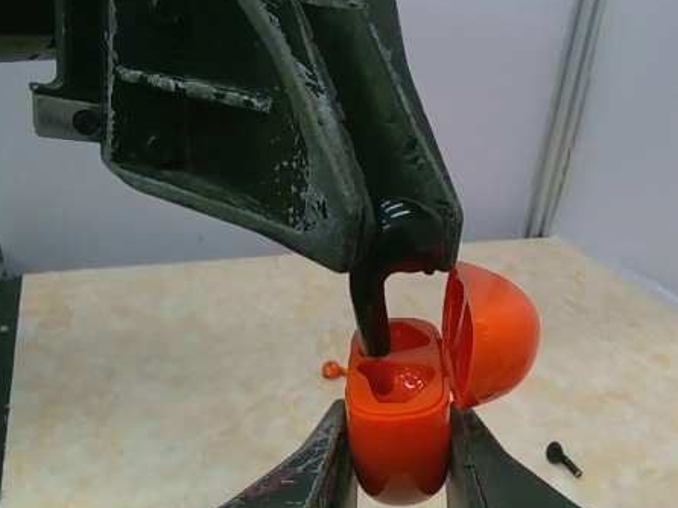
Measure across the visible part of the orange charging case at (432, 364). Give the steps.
Real span ~ 4.9 cm
Endpoints: (354, 468), (499, 276)
Apparent span = sqrt((499 - 354)**2 + (468 - 276)**2) = 241 px
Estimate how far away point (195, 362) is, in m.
0.51
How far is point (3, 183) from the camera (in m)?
0.62
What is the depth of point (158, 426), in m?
0.44
